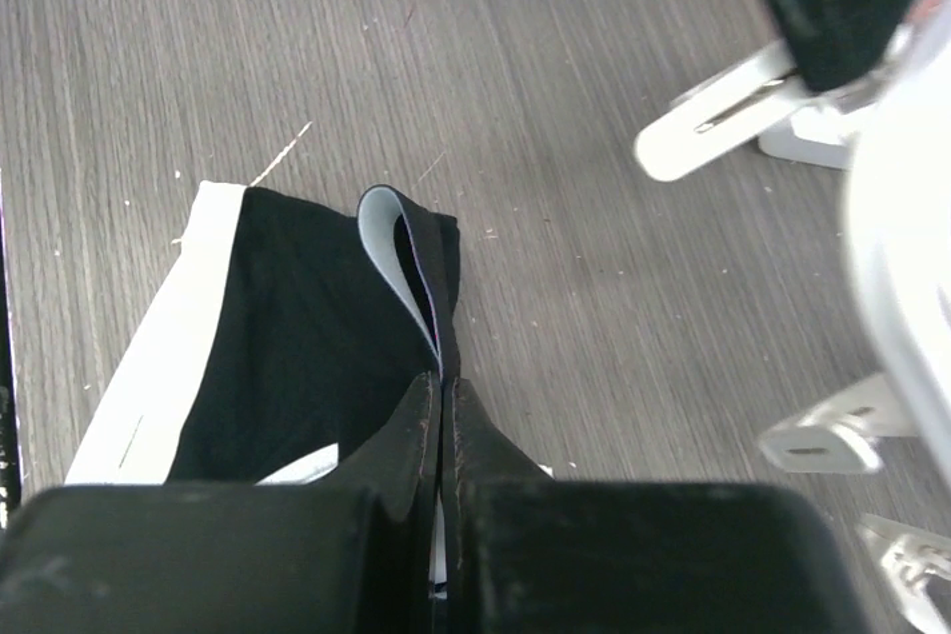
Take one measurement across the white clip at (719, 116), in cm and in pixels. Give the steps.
Real size ≈ 1.6 cm
Edges: (700, 84), (736, 145)
Size in the image = √((736 - 700)² + (145 - 84)²) = 71 px
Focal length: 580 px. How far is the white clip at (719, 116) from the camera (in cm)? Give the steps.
Depth = focal length × real size / size in the image = 580 × 1.6 / 71 = 13.1 cm
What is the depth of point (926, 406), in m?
0.109
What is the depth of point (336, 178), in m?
0.253
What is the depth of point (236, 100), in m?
0.255
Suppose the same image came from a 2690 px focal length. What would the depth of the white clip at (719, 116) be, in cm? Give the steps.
Depth = focal length × real size / size in the image = 2690 × 1.6 / 71 = 60.6 cm
